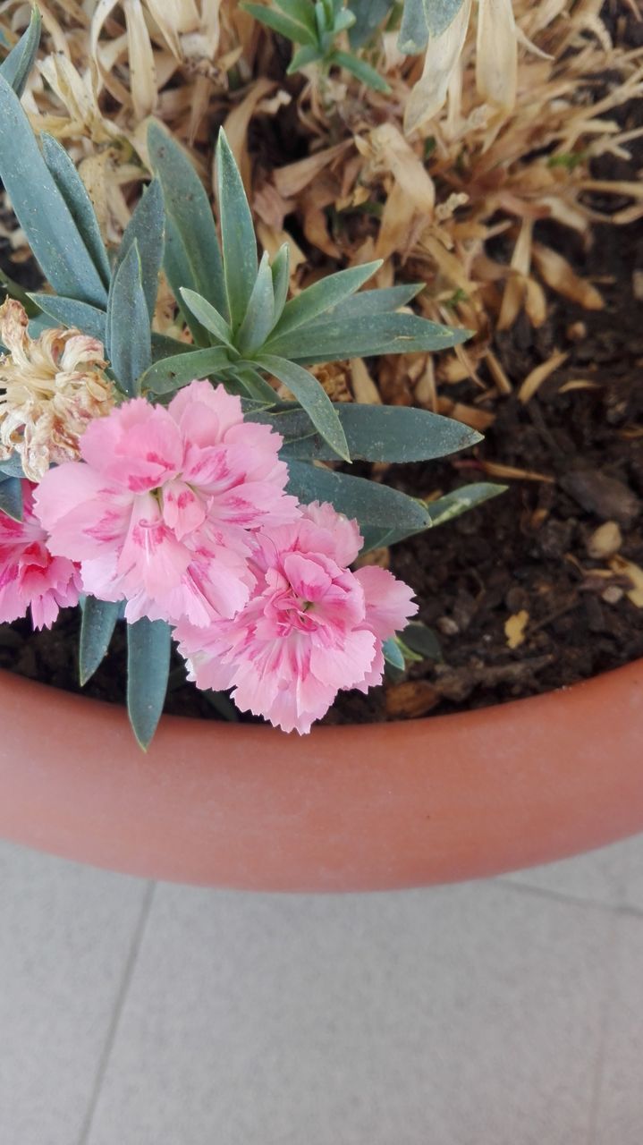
The depth at the narrow green leaf seen at (373, 434) is 0.27 m.
The point at (576, 774) appears at a camera distance of 0.30 m.
The depth at the pink carnation seen at (169, 505) is 0.22 m.
